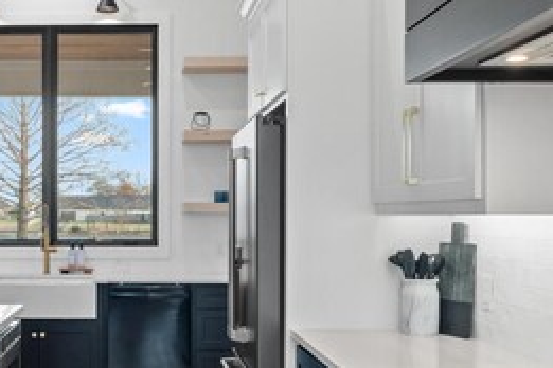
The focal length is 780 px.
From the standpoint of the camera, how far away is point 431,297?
299cm

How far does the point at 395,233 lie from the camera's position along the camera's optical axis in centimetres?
313

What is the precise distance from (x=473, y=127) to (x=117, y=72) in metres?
3.93

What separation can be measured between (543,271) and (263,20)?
1.71 meters

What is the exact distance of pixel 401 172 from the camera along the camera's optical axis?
2.75 m

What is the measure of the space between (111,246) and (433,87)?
11.8ft

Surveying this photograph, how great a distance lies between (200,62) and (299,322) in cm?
288

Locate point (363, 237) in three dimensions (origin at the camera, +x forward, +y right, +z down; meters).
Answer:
(3.08, 0.32, 0.21)

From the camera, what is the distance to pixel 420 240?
3177mm

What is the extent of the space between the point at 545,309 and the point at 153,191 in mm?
3555

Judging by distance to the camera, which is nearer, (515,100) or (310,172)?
(515,100)

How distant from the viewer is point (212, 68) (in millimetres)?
5501

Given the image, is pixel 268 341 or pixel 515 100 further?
pixel 268 341

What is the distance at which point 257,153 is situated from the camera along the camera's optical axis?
2993 millimetres

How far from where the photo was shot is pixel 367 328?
3057 millimetres

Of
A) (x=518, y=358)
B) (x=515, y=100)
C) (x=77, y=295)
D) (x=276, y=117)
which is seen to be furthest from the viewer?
(x=77, y=295)

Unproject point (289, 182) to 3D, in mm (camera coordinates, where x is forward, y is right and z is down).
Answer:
(3004, 38, -2)

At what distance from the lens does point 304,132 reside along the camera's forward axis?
3.04 meters

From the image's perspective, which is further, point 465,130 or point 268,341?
point 268,341

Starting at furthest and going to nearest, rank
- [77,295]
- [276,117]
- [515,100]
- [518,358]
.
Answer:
1. [77,295]
2. [276,117]
3. [518,358]
4. [515,100]

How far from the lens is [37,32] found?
18.4 feet

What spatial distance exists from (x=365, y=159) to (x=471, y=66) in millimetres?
1051

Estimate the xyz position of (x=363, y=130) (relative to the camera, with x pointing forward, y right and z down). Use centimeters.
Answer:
(309, 31, -20)
